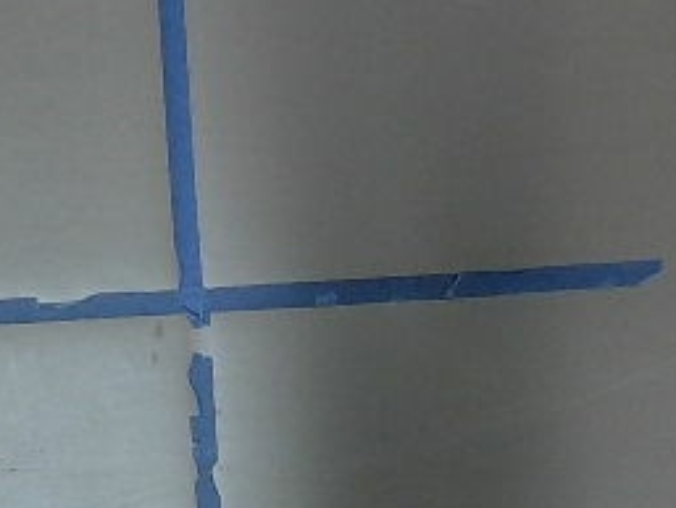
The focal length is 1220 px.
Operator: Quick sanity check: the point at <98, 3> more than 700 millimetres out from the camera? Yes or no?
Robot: No
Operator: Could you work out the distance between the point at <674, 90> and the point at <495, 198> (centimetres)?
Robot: Approximately 8.0 centimetres.
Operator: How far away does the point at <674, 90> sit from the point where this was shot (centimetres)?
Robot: I'd estimate 49.7 centimetres.
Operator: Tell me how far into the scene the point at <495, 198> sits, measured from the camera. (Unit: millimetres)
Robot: 494 millimetres or so.
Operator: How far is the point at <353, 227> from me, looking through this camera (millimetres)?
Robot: Around 491 millimetres.
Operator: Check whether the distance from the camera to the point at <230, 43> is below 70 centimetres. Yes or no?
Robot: Yes
